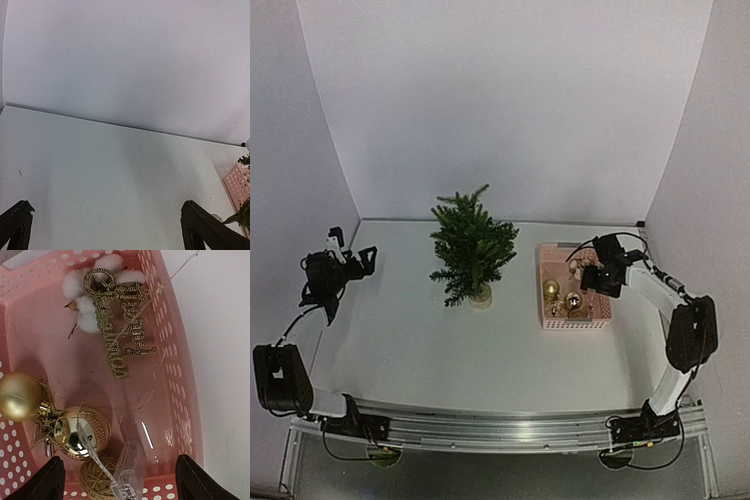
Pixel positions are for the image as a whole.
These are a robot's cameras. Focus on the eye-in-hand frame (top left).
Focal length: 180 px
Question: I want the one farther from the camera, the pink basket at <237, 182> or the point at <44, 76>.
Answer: The pink basket at <237, 182>

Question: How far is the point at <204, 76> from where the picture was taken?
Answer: About 491 millimeters

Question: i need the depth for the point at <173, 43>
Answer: About 401 millimeters

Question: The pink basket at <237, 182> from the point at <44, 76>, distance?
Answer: About 649 millimeters

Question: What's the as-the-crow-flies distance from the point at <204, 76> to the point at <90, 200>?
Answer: About 458 millimeters

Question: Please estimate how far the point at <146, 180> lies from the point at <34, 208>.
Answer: About 264 millimeters

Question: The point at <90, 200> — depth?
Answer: About 328 millimeters

